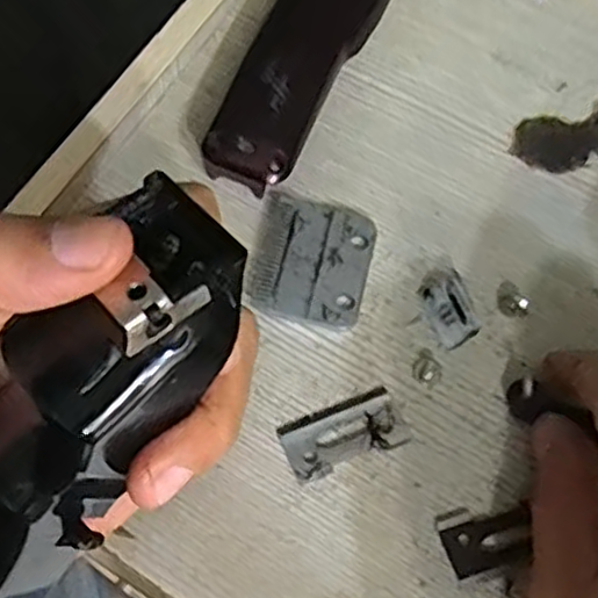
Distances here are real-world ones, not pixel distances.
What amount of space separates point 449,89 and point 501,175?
0.042 m

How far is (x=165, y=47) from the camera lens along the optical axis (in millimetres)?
317

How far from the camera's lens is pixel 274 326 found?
0.912 feet

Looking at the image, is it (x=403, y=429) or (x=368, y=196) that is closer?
(x=403, y=429)

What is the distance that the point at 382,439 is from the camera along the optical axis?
0.873ft

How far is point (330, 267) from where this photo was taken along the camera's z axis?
0.290m

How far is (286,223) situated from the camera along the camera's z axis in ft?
0.969

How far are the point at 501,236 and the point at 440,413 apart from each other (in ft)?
0.236

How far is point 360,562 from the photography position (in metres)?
0.249

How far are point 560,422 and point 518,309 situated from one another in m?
0.047

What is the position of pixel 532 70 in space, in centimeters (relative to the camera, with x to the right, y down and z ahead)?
(8.9, -8.8, 33.3)

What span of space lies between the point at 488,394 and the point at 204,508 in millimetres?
102

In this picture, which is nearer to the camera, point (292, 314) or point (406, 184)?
point (292, 314)

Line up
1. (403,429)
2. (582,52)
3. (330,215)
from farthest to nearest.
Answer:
(582,52) > (330,215) > (403,429)

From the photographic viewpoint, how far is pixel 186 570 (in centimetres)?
24.5

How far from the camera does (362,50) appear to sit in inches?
12.94

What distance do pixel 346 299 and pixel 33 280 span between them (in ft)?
0.462

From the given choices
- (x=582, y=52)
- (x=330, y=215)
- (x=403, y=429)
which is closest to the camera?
(x=403, y=429)

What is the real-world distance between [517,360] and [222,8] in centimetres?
18.1

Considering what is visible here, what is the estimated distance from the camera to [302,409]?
271 mm

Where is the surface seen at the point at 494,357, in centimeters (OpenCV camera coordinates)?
(6.6, 2.0, 28.2)

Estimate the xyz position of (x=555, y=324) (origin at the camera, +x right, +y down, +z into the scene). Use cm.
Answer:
(8.7, 1.0, 28.8)
